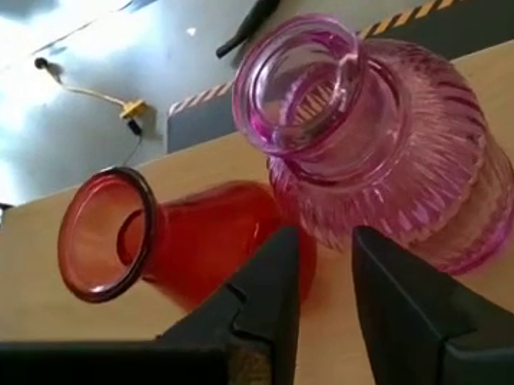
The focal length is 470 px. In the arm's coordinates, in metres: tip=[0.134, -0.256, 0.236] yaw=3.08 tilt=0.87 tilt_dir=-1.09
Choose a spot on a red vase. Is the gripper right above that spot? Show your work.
Red vase: pixel (181, 242)
Where the gripper would land: (443, 283)
Gap right in the picture ≈ -0.067 m
Gap up in the picture ≈ 0.009 m
Picture right, in the arm's axes = (cos(yaw), sin(yaw)) = (cos(3.08), sin(3.08)) = (-0.998, 0.062)
Picture up, in the arm's axes = (-sin(yaw), cos(yaw)) = (-0.062, -0.998)
Move = gap right × picture right + gap up × picture up = -0.067 × (-0.998, 0.062) + 0.009 × (-0.062, -0.998) = (0.066, -0.013) m
New position = tip + move = (0.134, -0.256) + (0.066, -0.013) = (0.200, -0.269) m
Length of the move = √(0.066² + (-0.013)²) = 0.067 m
Lined up (within 0.02 m)? 0.067 ≥ 0.02, so no
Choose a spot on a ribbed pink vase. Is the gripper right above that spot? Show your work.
Ribbed pink vase: pixel (358, 112)
Where the gripper would land: (443, 283)
Gap right in the picture ≈ 0.010 m (measured parallel to the ground, though from here the point appears left of the landing spot)
Gap up in the picture ≈ 0.028 m
Picture right, in the arm's axes = (cos(yaw), sin(yaw)) = (cos(3.08), sin(3.08)) = (-0.998, 0.062)
Picture up, in the arm's axes = (-sin(yaw), cos(yaw)) = (-0.062, -0.998)
Move = gap right × picture right + gap up × picture up = 0.010 × (-0.998, 0.062) + 0.028 × (-0.062, -0.998) = (-0.012, -0.027) m
New position = tip + move = (0.134, -0.256) + (-0.012, -0.027) = (0.122, -0.283) m
Length of the move = √((-0.012)² + (-0.027)²) = 0.030 m
Lined up (within 0.02 m)? 0.030 ≥ 0.02, so no
